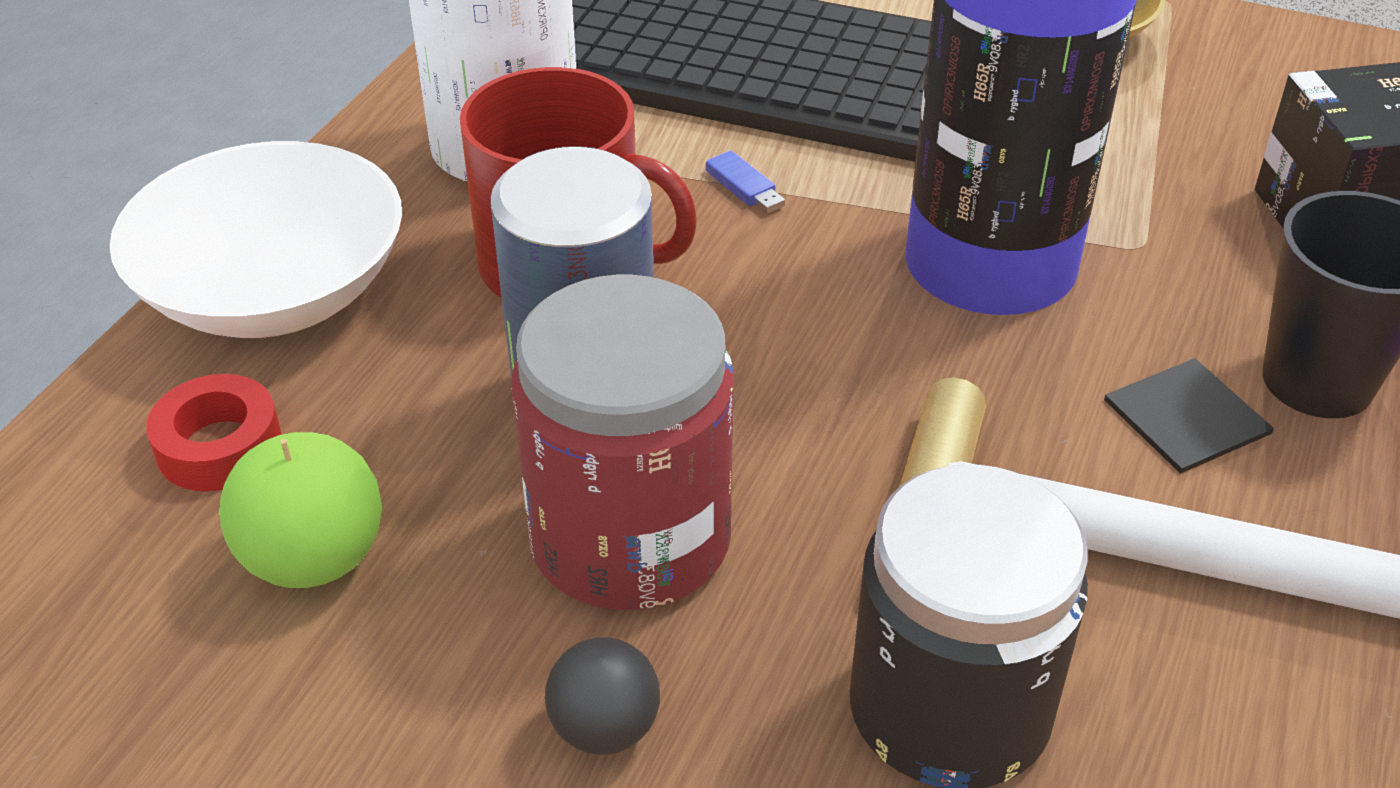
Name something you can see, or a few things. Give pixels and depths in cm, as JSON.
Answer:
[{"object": "tile", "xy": [1188, 415], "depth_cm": 71.3}, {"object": "jar", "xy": [967, 625], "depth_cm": 51.0}]

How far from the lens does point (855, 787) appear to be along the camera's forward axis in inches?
22.70

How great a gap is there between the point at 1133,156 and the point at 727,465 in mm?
377

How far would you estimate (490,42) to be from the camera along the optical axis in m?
0.78

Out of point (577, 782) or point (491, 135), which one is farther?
point (491, 135)

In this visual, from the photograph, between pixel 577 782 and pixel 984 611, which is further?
pixel 577 782

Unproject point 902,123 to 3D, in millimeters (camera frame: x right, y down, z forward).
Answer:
(112, -150, 865)

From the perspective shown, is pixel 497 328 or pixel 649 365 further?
pixel 497 328

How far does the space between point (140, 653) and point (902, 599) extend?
0.31 metres

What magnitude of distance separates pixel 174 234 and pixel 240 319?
0.345 feet

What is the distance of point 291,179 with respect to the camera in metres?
0.81

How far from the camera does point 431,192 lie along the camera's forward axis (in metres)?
0.84

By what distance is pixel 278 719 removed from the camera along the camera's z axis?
599 mm

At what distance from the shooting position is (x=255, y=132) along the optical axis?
225.1 cm

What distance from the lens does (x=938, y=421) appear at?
67.9 cm

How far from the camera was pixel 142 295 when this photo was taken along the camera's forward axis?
71.5 cm

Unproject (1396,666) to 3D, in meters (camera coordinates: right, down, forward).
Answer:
(0.275, 0.107, 0.616)

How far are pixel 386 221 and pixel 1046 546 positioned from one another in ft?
1.29
